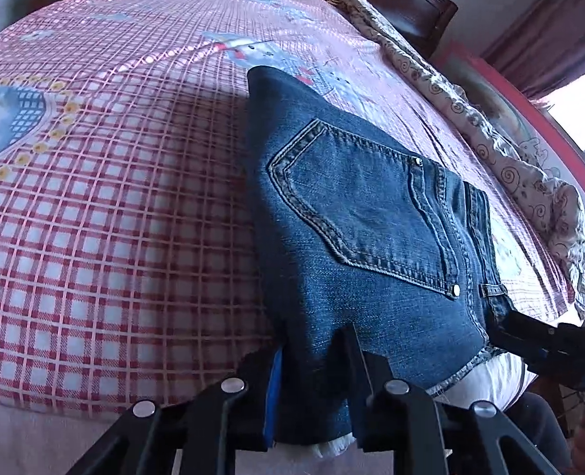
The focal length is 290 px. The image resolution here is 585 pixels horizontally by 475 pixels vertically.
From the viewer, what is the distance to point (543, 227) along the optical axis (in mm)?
616

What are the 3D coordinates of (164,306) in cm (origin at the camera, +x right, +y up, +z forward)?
(-5.5, -2.8, 11.5)

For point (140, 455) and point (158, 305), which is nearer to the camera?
point (140, 455)

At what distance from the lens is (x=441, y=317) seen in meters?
0.149

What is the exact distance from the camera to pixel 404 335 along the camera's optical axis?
130 millimetres

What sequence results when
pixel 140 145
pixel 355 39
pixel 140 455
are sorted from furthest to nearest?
pixel 355 39
pixel 140 145
pixel 140 455

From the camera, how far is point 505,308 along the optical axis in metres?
0.209

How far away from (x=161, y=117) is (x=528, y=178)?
0.872 metres

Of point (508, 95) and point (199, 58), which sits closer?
point (199, 58)

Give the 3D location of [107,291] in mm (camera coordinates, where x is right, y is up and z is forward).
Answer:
(-78, -21, 104)

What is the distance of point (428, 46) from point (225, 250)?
2.342m

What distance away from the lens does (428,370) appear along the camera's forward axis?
133 millimetres

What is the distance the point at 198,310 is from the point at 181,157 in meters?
0.092

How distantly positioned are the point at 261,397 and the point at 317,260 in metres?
0.063

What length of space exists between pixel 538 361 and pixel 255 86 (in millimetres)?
324

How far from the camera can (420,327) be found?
0.447 feet

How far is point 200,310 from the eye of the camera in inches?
4.82

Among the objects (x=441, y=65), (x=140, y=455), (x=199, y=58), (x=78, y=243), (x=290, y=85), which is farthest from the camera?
(x=441, y=65)

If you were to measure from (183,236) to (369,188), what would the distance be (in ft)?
0.361

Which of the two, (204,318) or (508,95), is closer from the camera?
(204,318)

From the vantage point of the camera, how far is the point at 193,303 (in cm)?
12.2

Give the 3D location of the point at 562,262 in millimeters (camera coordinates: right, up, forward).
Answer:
(792, -51, 585)

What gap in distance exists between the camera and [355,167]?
175 millimetres
